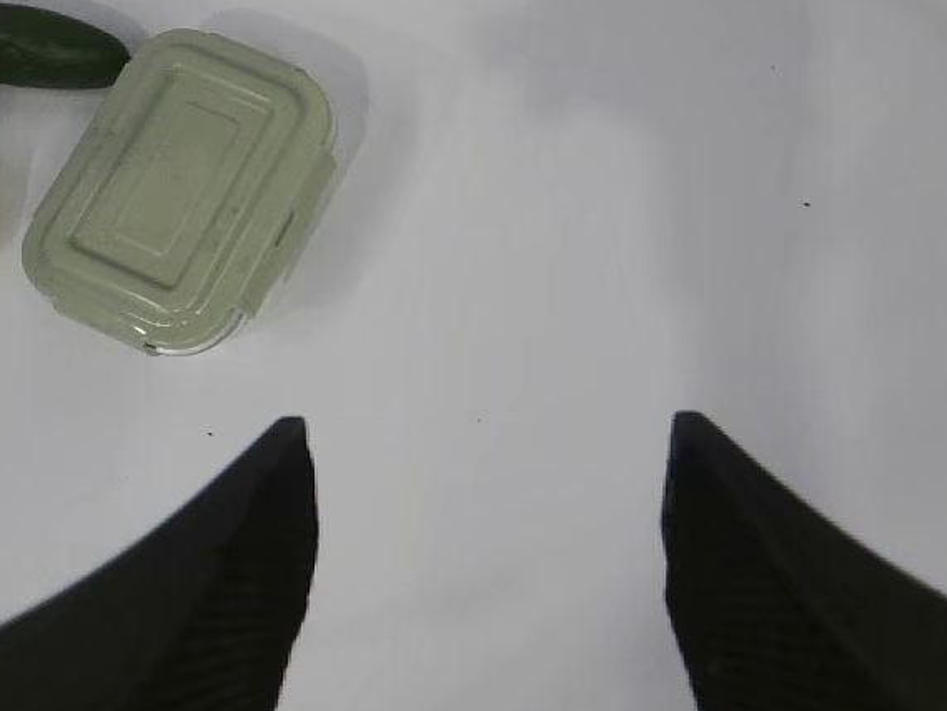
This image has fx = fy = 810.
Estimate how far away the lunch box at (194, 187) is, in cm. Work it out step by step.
True size: about 14.5 cm
Edge pixels: (105, 332), (275, 57)
Size in pixels = sqrt((275 - 105)^2 + (332 - 57)^2) = 323 px
Depth = focal length * true size / size in pixels = 810 * 14.5 / 323 = 36.4 cm
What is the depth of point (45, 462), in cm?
39.4
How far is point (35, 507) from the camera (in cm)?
38.9
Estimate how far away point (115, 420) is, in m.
0.398
